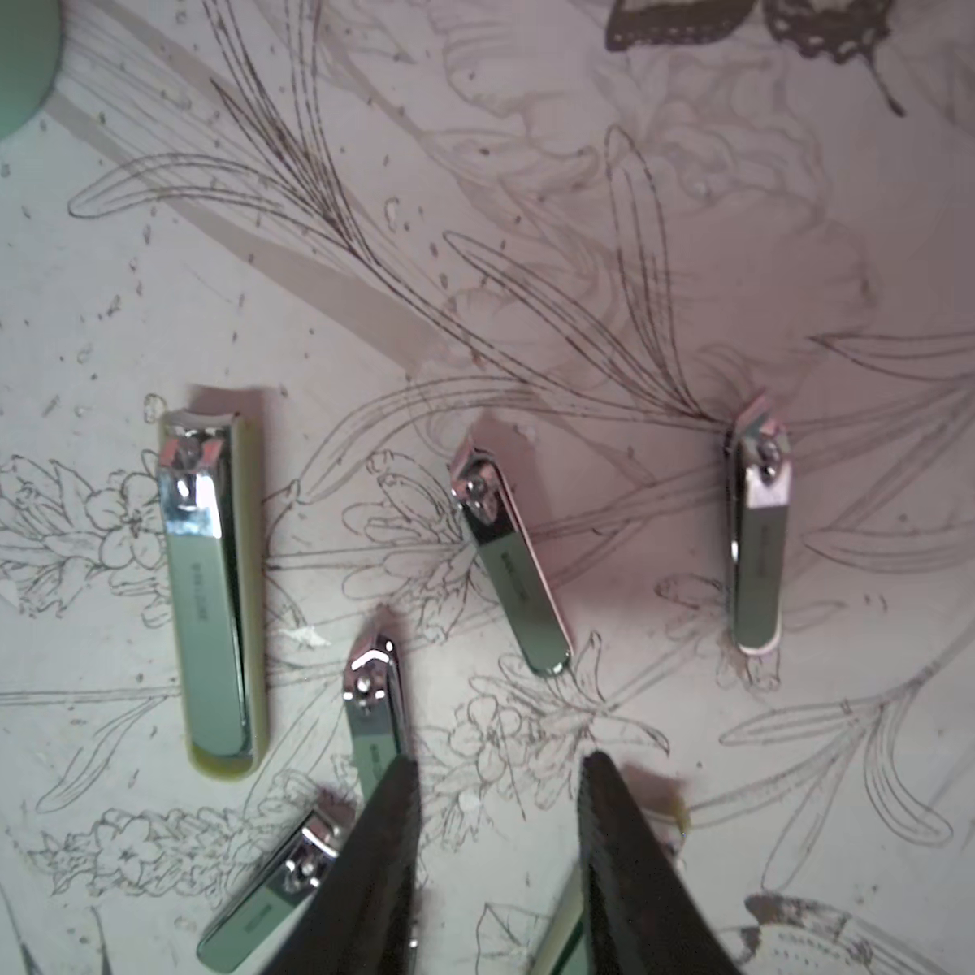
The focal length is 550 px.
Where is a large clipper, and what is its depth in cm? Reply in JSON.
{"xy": [210, 582], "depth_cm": 12.3}
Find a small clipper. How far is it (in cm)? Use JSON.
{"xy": [374, 708], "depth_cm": 12.9}
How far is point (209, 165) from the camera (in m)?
0.121
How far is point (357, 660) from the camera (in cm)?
13.9
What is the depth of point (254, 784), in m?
0.145
